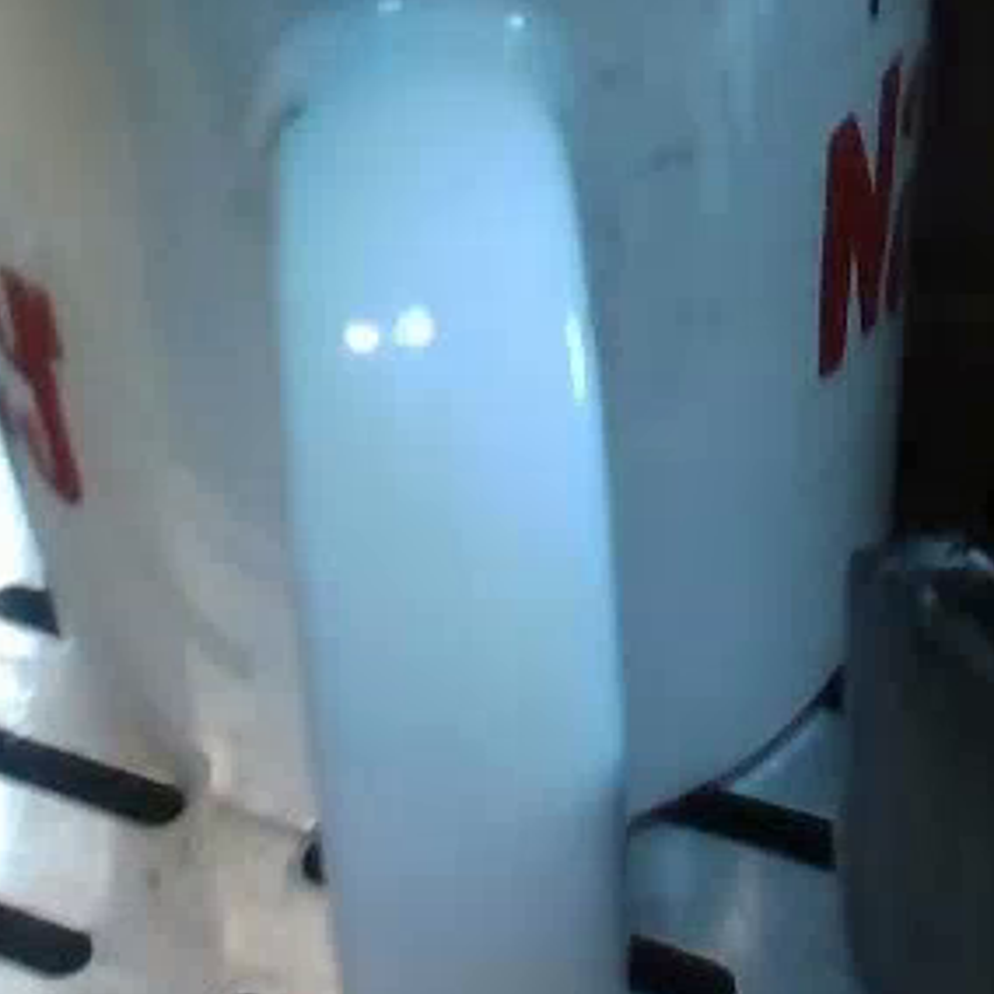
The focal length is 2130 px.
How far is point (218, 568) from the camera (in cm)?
15.9
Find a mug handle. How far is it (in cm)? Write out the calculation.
Location: (439, 372)
Endpoints: (291, 547), (605, 527)
Apparent span = sqrt((605 - 291)^2 + (547 - 527)^2) = 315 px
Physical span ≈ 1.5 cm
Distance from the camera = focal length * physical span / apparent span = 2130 * 1.5 / 315 = 10.1 cm
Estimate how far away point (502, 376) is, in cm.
10.3
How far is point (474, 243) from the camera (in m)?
0.11
